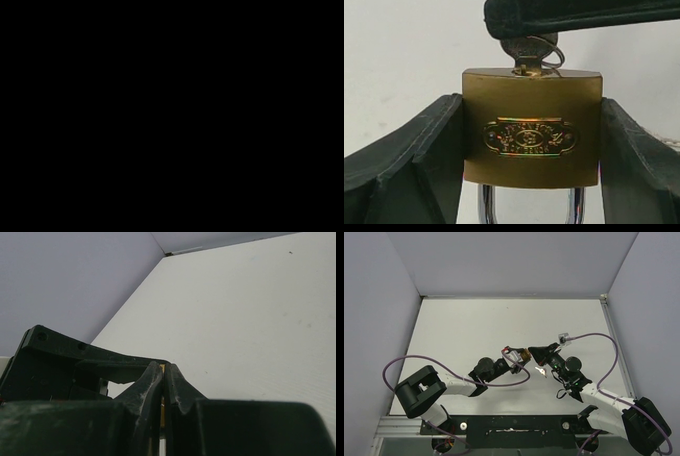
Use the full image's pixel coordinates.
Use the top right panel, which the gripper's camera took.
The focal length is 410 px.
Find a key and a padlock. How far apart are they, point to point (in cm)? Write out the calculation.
Key: at (534, 54), depth ≈ 14.0 cm
Padlock: at (532, 138), depth ≈ 13.5 cm
Difference across the image ≈ 2.8 cm
Depth difference = 14.0 - 13.5 = 0.5 cm
Straight-line distance = √(difference across the image² + depth difference²) = √(2.8² + 0.5²) = 2.8 cm
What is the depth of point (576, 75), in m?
0.139
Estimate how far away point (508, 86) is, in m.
0.134
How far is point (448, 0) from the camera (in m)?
0.496
